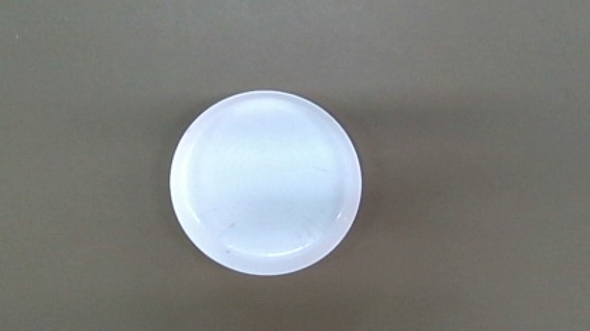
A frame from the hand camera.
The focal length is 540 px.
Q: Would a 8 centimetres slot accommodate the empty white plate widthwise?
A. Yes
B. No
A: B
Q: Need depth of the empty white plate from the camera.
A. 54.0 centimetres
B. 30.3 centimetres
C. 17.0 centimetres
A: A
